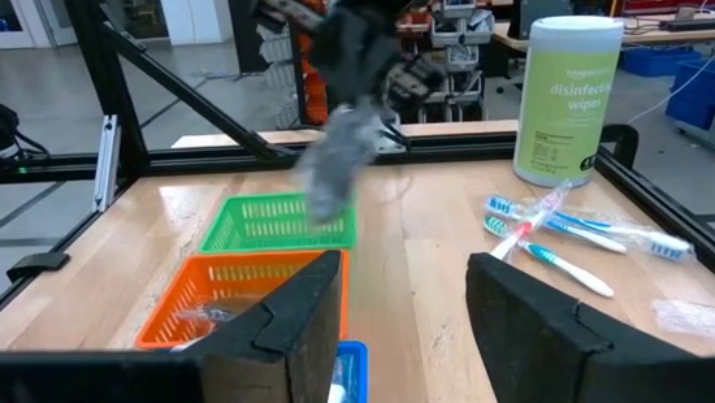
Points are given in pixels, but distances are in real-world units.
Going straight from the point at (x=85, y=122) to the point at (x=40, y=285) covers 3.339 m.
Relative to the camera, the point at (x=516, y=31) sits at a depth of 2.003 m.
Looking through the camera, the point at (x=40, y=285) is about 0.459 m away.
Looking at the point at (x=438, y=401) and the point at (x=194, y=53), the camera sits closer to the point at (x=438, y=401).
